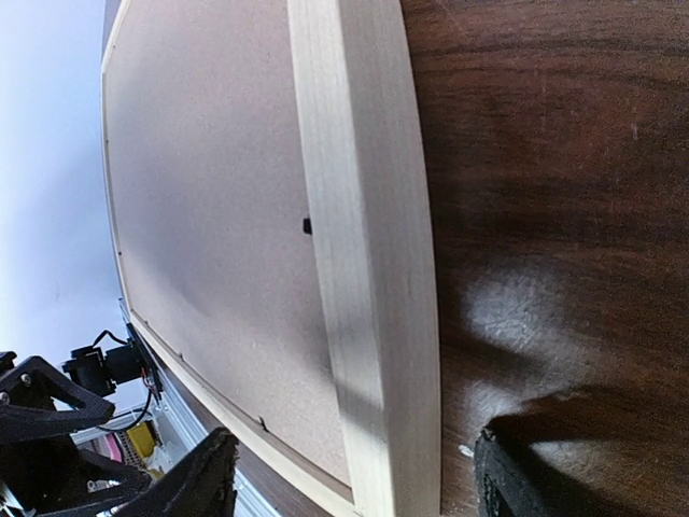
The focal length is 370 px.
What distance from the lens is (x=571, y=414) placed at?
0.07 m

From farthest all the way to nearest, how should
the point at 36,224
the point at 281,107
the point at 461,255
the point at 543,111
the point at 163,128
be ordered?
the point at 36,224, the point at 163,128, the point at 281,107, the point at 461,255, the point at 543,111

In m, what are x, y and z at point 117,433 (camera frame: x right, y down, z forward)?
(-0.597, 0.455, 0.732)

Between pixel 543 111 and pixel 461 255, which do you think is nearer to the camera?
pixel 543 111

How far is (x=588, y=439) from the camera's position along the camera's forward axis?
6.9cm

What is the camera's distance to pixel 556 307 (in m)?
0.07

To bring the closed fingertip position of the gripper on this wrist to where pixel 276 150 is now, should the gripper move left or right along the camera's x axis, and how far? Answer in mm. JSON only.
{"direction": "left", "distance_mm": 26}

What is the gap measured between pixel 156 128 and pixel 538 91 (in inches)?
9.56

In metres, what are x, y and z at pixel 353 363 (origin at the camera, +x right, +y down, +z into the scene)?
(0.001, 0.025, 0.082)

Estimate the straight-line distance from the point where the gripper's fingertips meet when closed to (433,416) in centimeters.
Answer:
2.5

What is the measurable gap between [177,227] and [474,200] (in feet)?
0.61

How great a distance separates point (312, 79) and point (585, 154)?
2.38 inches

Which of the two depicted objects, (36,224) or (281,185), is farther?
(36,224)

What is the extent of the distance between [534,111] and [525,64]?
0.01 metres

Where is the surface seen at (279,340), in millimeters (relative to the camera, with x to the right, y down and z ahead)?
(-26, 31, 132)

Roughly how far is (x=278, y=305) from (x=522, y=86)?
0.339ft

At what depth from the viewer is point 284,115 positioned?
0.11 m

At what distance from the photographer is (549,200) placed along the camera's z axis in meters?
0.07

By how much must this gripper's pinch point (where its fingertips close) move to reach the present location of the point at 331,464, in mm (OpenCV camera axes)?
(-9, 24, 30)

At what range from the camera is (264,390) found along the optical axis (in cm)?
15.1

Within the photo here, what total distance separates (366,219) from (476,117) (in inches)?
1.40

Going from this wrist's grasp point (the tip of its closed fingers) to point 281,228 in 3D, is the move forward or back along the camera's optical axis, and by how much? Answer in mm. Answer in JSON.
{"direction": "forward", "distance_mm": 28}

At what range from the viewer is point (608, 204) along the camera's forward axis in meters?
0.06

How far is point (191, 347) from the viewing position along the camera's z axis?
0.753 feet

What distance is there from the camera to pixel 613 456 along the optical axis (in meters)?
0.06

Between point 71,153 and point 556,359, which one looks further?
point 71,153

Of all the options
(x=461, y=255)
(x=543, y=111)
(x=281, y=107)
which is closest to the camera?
(x=543, y=111)
